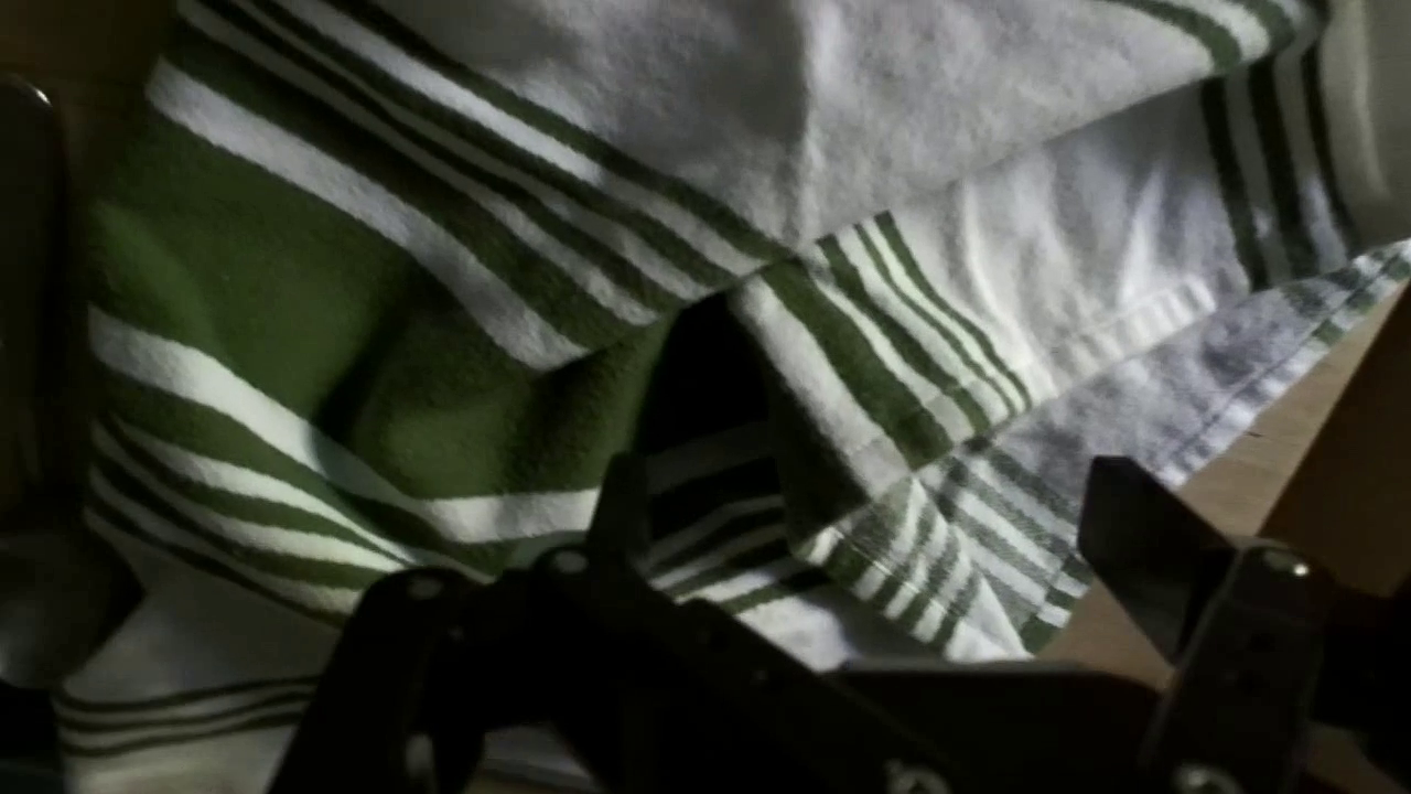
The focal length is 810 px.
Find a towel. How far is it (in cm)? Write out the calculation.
Location: (869, 255)
Edge pixels: (100, 395), (1275, 395)
Size in pixels = 1275 - 100 = 1175 px
True size ≈ 33.9 cm
Distance from the camera = focal length · true size / size in pixels = 810 · 33.9 / 1175 = 23.4 cm
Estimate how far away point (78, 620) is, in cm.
26.8
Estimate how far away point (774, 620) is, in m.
0.273
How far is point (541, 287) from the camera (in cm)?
20.3
